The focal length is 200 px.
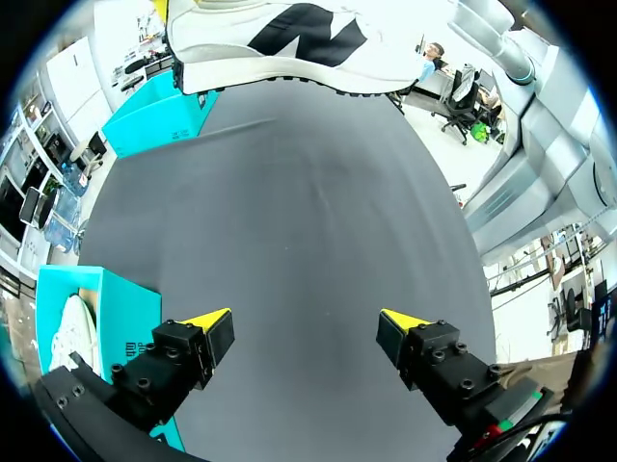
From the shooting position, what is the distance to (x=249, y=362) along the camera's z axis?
0.789ft

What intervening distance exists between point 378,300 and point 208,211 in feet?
1.084

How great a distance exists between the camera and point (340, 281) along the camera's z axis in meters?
0.307

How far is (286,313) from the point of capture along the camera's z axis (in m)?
0.278

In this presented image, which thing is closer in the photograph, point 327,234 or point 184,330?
point 184,330

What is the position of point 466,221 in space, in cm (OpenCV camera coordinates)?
(39.3, -3.5, 39.0)

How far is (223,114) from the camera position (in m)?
0.489

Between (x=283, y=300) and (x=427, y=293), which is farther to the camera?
(x=427, y=293)

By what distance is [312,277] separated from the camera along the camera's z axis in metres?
0.306

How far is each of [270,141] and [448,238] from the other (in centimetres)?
45.6

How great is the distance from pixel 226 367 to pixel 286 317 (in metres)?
0.122

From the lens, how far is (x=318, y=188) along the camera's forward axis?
15.08 inches

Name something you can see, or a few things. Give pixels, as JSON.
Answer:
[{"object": "shoe", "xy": [288, 38]}]

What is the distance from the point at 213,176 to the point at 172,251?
6.86 inches

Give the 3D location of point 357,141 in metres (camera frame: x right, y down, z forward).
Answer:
(0.127, -0.238, 0.465)

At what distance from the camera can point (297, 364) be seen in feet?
0.810

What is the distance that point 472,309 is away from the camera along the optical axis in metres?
0.295

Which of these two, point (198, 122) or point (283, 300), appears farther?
point (198, 122)
